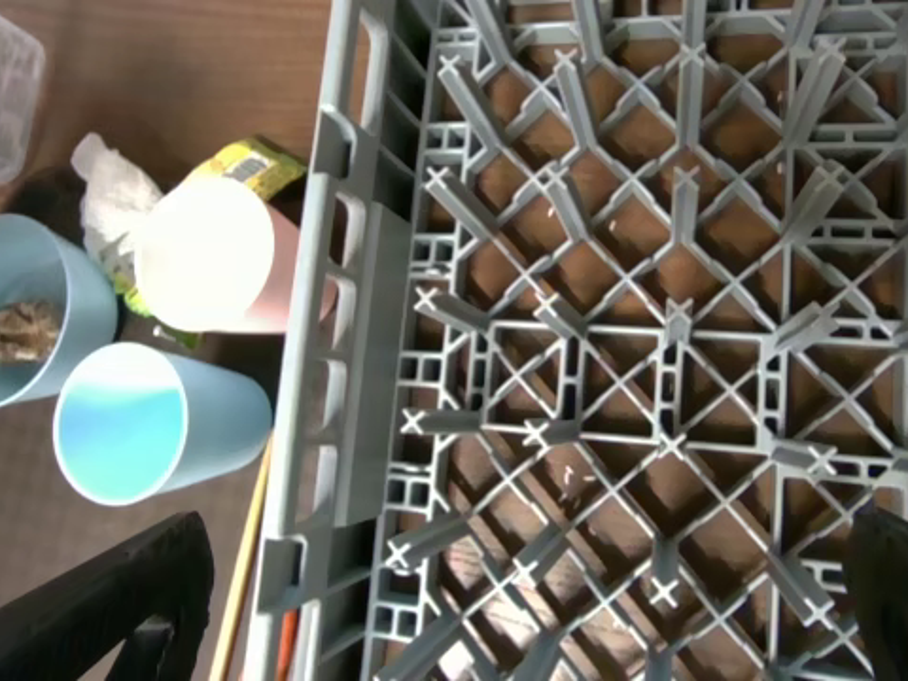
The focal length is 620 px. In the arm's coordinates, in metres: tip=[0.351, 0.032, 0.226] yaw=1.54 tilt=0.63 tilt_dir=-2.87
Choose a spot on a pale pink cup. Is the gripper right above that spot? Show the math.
Pale pink cup: at (218, 243)
Where the gripper would land: (627, 479)
Gap right in the picture: about -0.189 m
Gap up in the picture: about 0.111 m
Picture right, in the arm's axes = (cos(yaw), sin(yaw)) = (cos(1.54), sin(1.54)) = (0.031, 1.000)
Picture up, in the arm's axes = (-sin(yaw), cos(yaw)) = (-1.000, 0.031)
Move = gap right * picture right + gap up * picture up = -0.189 * (0.031, 1.000) + 0.111 * (-1.000, 0.031) = (-0.117, -0.186) m
New position = tip + move = (0.351, 0.032) + (-0.117, -0.186) = (0.234, -0.154) m
Distance to move = sqrt((-0.117)^2 + (-0.186)^2) = 0.220 m
Lined up (within 0.02 m)? 0.220 >= 0.02, so no
